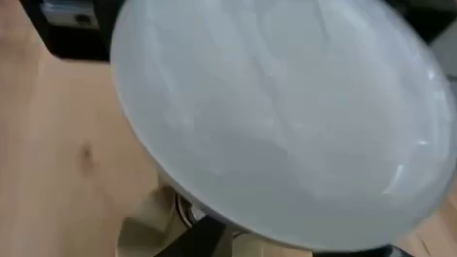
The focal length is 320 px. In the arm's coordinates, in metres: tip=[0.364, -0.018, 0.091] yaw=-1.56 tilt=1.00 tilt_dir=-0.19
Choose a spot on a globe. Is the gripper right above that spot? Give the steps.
Globe: pixel (285, 110)
Where the gripper would land: (273, 211)
Gap right in the picture ≈ -0.016 m, ignoring height (the point only appears right of the landing spot because of the viewpoint)
Gap up in the picture ≈ 0.001 m
Picture right, in the arm's axes = (cos(yaw), sin(yaw)) = (cos(-1.56), sin(-1.56)) = (0.011, -1.000)
Picture up, in the arm's axes = (-sin(yaw), cos(yaw)) = (1.000, 0.011)
Move = gap right × picture right + gap up × picture up = -0.016 × (0.011, -1.000) + 0.001 × (1.000, 0.011) = (0.001, 0.016) m
Goal = tip + move = (0.364, -0.018) + (0.001, 0.016) = (0.365, -0.002) m
Length of the move = √(0.001² + 0.016²) = 0.016 m
Lined up (within 0.02 m)? 0.016 < 0.02, so yes
